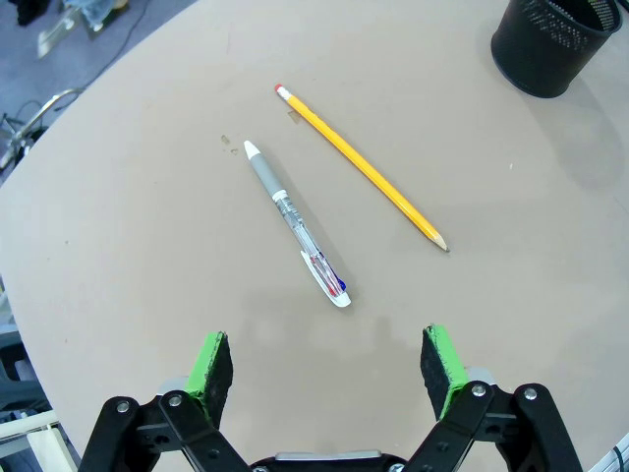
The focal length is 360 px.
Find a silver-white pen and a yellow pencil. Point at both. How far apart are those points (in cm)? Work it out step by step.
Silver-white pen: pixel (296, 226), depth ≈ 24.7 cm
Yellow pencil: pixel (360, 166), depth ≈ 24.6 cm
Gap in the image plane ≈ 6.2 cm
Depth gap = 24.7 − 24.6 = 0.1 cm
Total distance = √(gap in the image plane² + depth gap²) = √(6.2² + 0.1²) = 6.2 cm
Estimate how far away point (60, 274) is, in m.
0.283
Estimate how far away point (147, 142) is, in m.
0.282
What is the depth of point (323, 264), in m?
0.242
